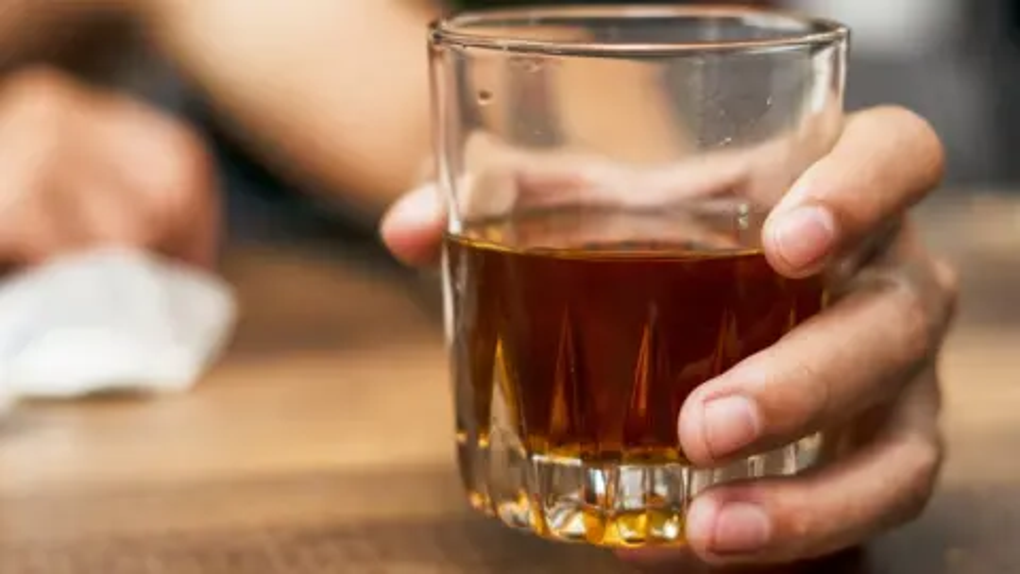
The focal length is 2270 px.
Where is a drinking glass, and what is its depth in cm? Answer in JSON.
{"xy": [617, 245], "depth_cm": 46.3}
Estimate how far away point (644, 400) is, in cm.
41.9
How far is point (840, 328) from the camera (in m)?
0.43
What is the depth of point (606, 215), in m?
0.48
